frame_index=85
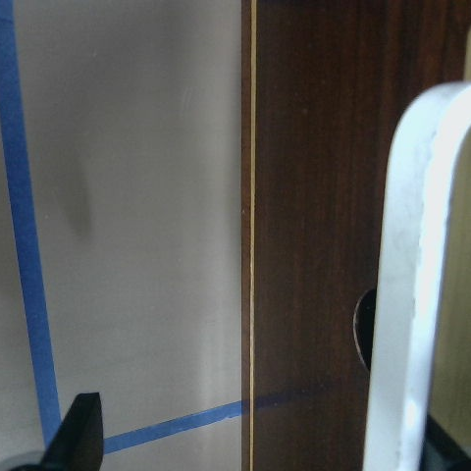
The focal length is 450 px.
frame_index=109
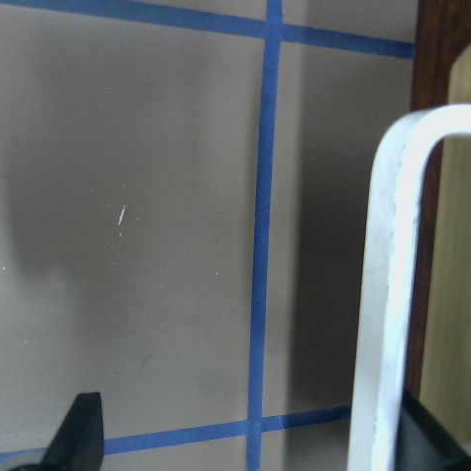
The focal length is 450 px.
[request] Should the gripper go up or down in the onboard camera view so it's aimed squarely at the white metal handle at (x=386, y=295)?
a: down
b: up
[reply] b
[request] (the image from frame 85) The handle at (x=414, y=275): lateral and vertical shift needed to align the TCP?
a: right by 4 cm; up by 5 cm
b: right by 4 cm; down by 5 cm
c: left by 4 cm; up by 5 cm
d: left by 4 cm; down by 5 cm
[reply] a
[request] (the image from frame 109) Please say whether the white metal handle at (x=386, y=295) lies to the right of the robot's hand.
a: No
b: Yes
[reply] b
